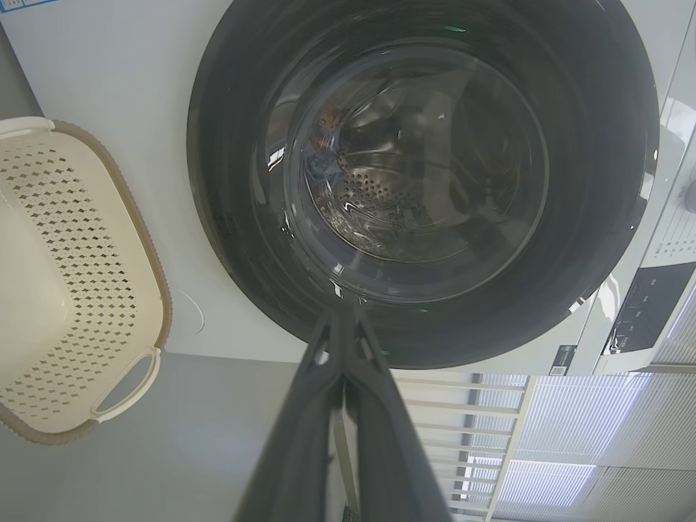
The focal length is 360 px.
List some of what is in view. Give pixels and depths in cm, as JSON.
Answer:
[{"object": "door", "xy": [237, 182], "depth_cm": 38.0}]

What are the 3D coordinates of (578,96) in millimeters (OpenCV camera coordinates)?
(195, -139, 289)

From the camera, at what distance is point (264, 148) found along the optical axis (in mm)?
369

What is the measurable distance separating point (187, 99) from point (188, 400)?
59.9 centimetres

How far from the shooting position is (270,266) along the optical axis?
431 millimetres

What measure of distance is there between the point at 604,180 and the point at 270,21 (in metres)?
0.327

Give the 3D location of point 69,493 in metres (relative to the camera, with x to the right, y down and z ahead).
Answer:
(-0.372, 0.310, 0.463)

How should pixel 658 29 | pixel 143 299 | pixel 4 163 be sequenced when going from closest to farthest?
pixel 658 29 < pixel 4 163 < pixel 143 299

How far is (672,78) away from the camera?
0.945ft

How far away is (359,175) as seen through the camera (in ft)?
1.374

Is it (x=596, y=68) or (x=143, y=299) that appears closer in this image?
(x=596, y=68)

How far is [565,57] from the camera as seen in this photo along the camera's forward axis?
0.277 m

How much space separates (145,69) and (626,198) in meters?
0.491

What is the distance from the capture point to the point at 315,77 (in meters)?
0.342

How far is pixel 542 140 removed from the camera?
335 millimetres

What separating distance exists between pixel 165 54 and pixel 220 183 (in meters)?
0.140

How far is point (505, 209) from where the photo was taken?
1.280ft

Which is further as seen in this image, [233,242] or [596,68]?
[233,242]
